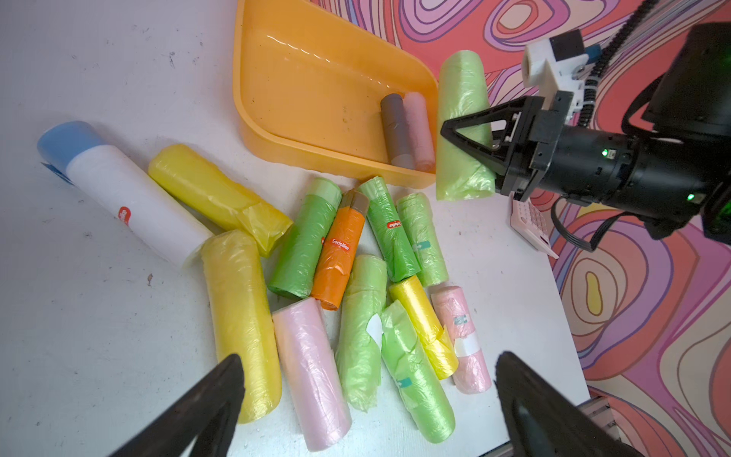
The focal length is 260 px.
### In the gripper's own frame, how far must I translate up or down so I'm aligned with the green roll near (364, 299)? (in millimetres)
down: 123

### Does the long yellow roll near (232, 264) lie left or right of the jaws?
left

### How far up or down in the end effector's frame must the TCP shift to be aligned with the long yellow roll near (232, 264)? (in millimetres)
down: 54

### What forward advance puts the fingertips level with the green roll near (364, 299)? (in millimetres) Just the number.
171

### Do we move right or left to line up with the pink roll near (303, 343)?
left

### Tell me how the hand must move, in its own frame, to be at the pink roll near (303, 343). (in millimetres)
left: 63, down: 127 and forward: 115

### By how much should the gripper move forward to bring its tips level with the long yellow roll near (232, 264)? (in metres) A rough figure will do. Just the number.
0.14

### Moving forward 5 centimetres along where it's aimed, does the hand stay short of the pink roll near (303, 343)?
yes

